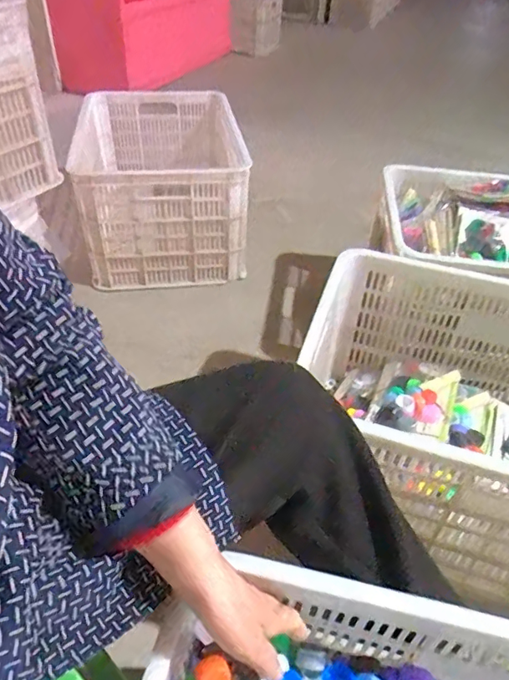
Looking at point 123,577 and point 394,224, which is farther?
point 394,224

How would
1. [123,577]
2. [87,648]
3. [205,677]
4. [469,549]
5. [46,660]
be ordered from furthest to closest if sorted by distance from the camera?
[469,549] → [205,677] → [123,577] → [87,648] → [46,660]

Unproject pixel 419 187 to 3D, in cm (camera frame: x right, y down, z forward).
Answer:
(40.1, -36.9, 120.0)

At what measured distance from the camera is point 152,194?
3.649 feet

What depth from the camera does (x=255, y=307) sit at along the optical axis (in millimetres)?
1262

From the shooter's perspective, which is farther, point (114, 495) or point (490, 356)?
point (490, 356)

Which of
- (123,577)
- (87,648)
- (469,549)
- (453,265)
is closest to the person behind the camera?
(87,648)

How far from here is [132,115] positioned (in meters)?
1.487

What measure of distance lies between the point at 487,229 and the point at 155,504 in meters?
0.844

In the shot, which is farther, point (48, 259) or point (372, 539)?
point (372, 539)

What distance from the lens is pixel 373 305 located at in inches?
37.16

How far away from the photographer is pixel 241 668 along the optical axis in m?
0.491

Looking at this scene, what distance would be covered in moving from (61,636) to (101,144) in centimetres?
146.1

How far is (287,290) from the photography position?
126.4 centimetres

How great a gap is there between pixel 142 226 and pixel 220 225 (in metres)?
0.185

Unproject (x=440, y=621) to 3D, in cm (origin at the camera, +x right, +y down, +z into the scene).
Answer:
(16.3, 24.7, 43.5)

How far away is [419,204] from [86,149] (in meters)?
1.035

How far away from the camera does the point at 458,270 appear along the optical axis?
86.6 centimetres

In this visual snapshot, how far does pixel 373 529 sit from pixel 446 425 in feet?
1.170

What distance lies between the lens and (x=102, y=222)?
114.1 centimetres

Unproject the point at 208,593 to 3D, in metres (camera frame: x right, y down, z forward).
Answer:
(-0.034, 0.190, 0.371)

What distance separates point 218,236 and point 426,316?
55.0cm

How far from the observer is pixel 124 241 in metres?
1.197
